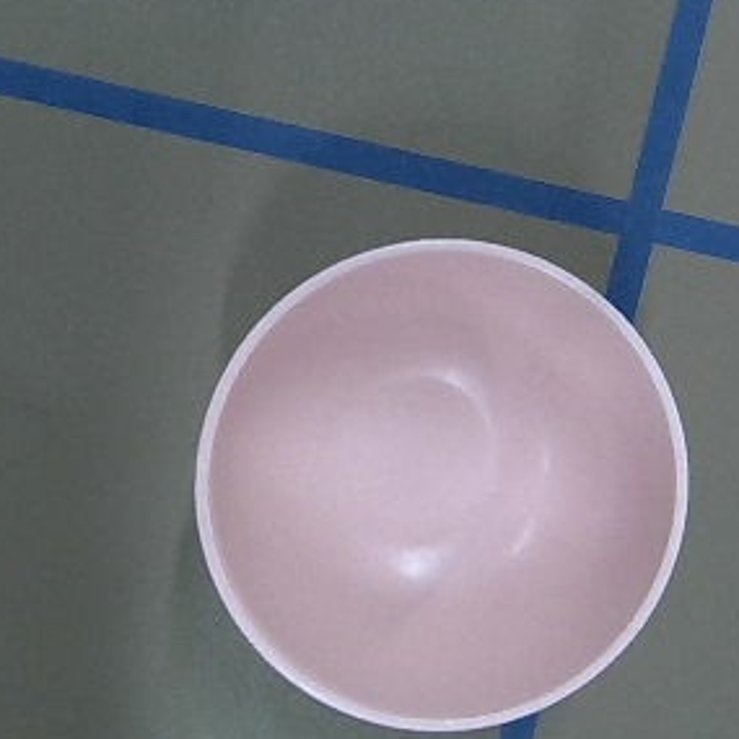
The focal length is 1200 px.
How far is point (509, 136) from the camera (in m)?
0.352
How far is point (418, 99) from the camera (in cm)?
35.0
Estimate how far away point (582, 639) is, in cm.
31.2
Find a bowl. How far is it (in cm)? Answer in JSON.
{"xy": [439, 486], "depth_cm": 34.9}
